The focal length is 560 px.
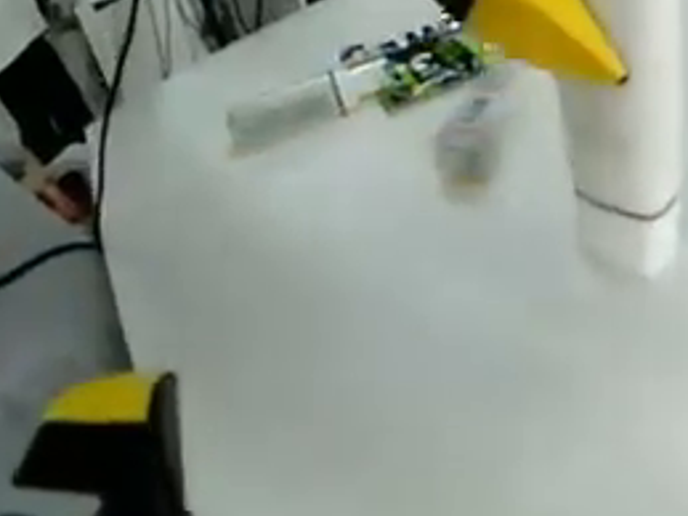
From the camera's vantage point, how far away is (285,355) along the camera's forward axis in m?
0.238

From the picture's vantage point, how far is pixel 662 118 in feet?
0.484

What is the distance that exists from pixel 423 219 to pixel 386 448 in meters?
0.122

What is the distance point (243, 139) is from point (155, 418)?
12.95 inches

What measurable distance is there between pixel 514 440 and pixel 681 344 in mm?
67

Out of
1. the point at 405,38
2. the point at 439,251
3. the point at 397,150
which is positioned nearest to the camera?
the point at 439,251

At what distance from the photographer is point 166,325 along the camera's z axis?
0.279m

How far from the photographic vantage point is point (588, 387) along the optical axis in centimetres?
17.5

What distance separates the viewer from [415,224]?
0.269m

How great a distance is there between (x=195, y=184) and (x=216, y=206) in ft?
0.138

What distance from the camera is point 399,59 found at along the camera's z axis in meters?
0.414

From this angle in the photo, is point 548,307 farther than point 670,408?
Yes

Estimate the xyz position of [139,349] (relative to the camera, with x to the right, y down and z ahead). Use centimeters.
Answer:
(-10.6, 5.1, 27.2)

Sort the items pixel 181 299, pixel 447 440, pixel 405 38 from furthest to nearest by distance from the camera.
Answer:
pixel 405 38 → pixel 181 299 → pixel 447 440

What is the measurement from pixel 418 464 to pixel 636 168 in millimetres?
124

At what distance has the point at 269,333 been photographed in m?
0.251

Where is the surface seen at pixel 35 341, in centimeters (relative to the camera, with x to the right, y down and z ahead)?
(-17.8, 5.7, 28.4)

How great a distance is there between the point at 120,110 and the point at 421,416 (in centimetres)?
51.3

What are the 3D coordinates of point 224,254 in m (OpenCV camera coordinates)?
(-0.067, 0.000, 0.308)

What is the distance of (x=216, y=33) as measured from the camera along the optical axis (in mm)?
1735

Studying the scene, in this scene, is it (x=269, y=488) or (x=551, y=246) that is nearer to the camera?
(x=269, y=488)

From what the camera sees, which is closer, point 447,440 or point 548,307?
point 447,440

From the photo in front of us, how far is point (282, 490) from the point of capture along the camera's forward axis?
0.191 m
